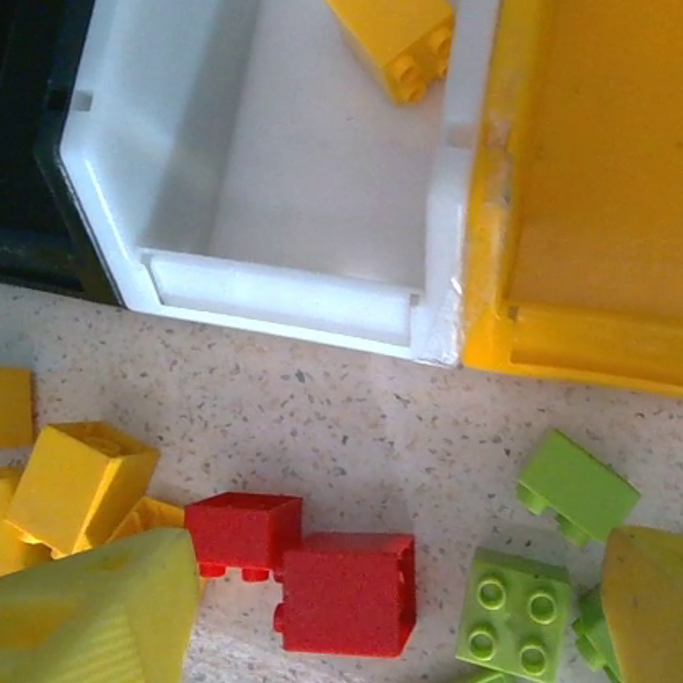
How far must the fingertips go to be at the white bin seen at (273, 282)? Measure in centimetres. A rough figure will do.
about 13cm
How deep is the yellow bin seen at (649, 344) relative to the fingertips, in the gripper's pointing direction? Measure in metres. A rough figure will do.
about 0.09m
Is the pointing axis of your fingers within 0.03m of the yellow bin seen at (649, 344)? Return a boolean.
false
